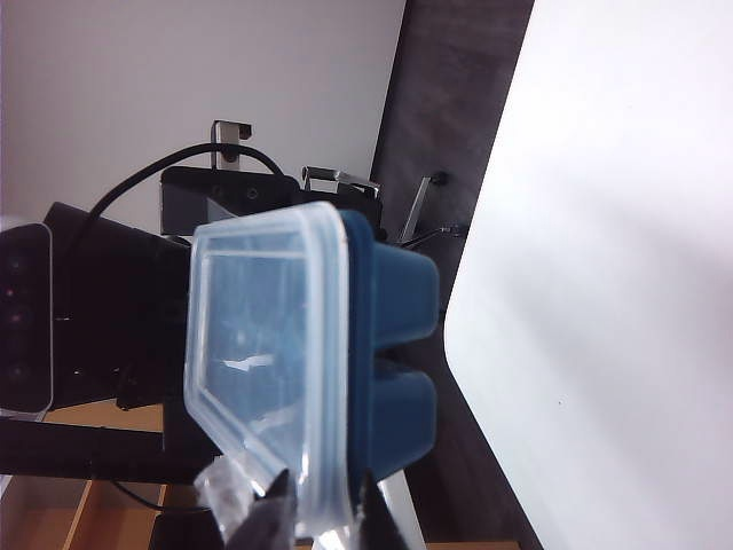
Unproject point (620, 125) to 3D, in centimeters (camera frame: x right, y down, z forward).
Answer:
(15.2, -9.1, 32.1)

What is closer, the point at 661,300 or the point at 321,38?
the point at 661,300

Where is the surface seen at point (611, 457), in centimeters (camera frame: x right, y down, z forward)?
(13.6, 10.5, 29.9)

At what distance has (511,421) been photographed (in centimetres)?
40.5

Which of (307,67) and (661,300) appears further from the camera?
(307,67)

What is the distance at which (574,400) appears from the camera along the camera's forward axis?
0.334m

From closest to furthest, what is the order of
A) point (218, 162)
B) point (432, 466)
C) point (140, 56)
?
1. point (218, 162)
2. point (432, 466)
3. point (140, 56)

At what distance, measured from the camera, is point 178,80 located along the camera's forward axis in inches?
90.63

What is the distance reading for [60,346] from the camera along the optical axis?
20.8 cm

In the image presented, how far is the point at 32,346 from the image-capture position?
194 mm

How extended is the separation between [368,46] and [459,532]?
2091 millimetres

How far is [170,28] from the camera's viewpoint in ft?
7.265

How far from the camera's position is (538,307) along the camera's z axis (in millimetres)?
384

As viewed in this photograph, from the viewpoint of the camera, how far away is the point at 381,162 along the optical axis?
2.835m

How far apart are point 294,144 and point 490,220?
2239mm

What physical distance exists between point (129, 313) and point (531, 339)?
276mm

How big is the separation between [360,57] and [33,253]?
2524 millimetres
